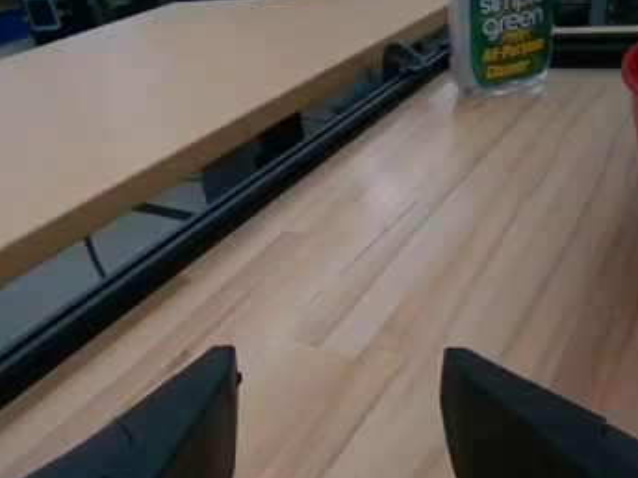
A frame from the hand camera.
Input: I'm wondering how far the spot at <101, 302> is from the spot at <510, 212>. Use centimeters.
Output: approx 27.6 centimeters
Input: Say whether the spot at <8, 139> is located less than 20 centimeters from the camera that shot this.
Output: No
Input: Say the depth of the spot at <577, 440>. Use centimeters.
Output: The camera is 7.1 centimeters from the spot at <577, 440>.
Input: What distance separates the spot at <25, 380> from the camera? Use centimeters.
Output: 32.2 centimeters from the camera.
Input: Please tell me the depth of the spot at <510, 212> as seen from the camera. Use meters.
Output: Its depth is about 0.416 meters.
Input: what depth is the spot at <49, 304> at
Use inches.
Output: It's 15.5 inches away.
